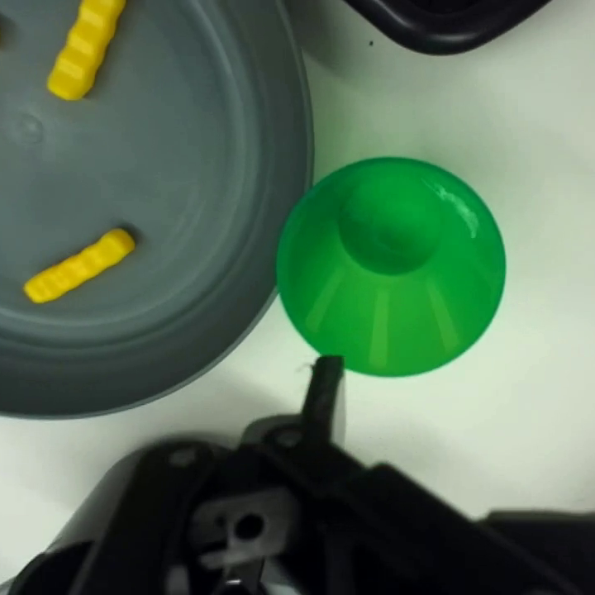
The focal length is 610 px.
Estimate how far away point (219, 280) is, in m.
0.277
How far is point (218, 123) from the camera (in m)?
0.260
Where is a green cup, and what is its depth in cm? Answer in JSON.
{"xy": [392, 331], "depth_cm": 23.1}
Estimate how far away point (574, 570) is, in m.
0.083
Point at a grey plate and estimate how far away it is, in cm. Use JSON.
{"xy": [188, 189], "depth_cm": 27.0}
